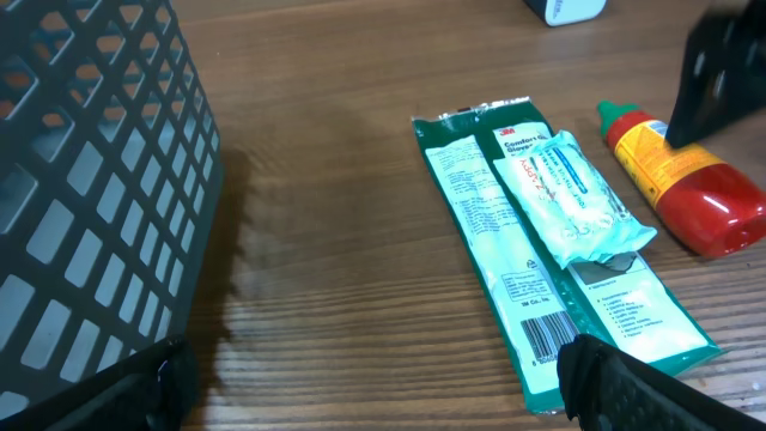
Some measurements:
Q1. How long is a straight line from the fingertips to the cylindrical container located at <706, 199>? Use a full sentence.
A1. The straight-line distance between the gripper tips and the cylindrical container located at <706, 199> is 12.3 in.

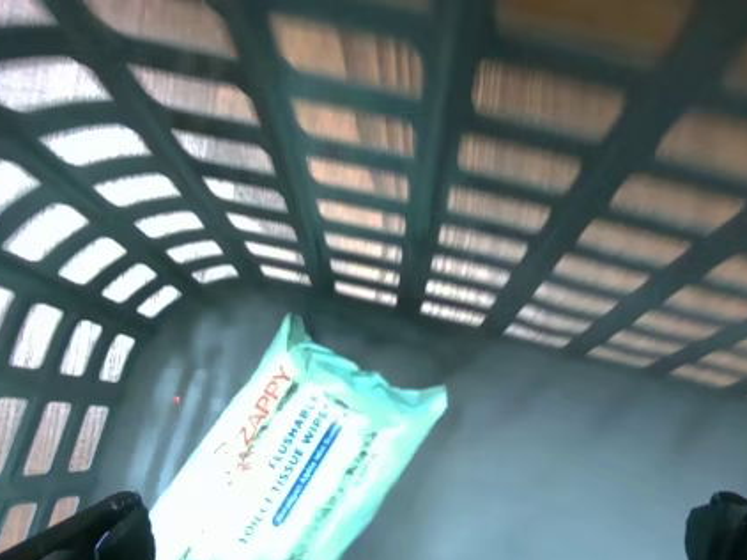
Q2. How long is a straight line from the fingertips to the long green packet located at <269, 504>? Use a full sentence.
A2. The straight-line distance between the gripper tips and the long green packet located at <269, 504> is 5.4 in.

